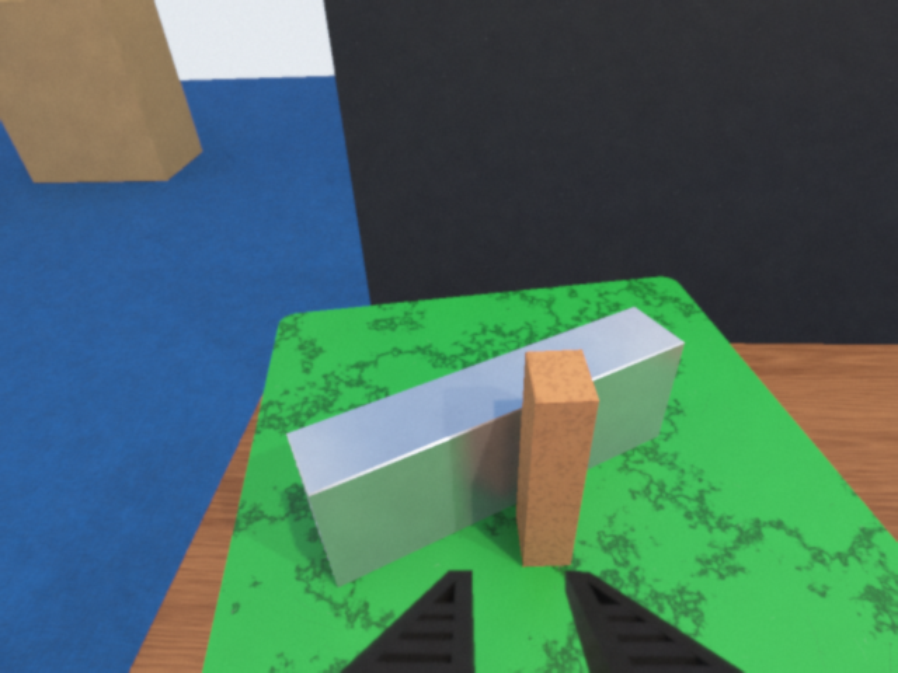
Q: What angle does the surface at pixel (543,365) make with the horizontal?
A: 0°
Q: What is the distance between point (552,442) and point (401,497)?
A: 96 mm
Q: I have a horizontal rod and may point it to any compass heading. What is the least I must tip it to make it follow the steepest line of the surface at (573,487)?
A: 90°
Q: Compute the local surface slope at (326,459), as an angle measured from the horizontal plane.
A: 0°
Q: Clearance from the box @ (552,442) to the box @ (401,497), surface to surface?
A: 7 mm
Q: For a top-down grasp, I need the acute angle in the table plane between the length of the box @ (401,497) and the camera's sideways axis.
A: 27°
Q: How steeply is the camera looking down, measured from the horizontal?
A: 38°
